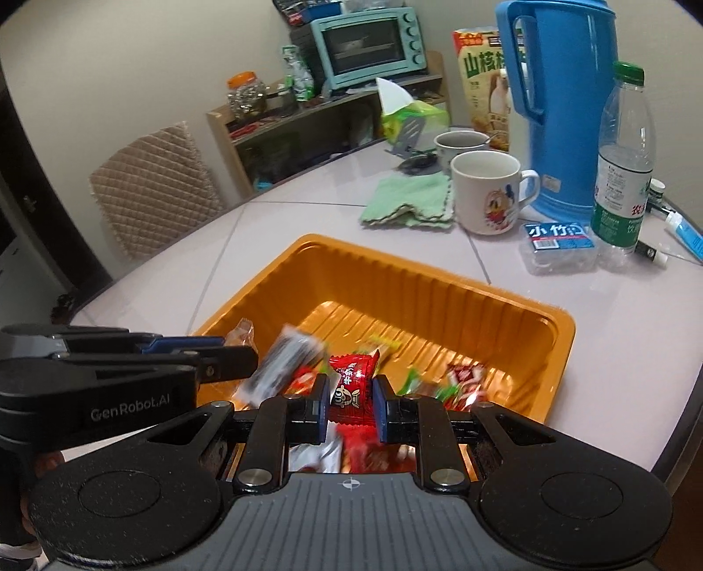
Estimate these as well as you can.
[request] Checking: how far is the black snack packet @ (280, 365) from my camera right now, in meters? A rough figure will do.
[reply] About 0.28 meters
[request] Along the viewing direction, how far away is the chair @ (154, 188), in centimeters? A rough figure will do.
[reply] About 98 centimeters
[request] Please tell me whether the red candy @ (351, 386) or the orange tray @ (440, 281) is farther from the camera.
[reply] The orange tray
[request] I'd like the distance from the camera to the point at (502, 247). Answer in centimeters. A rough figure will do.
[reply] About 36 centimeters
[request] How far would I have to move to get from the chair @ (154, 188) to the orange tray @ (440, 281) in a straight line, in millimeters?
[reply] About 1136 millimeters
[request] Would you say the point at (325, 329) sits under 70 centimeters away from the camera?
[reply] Yep
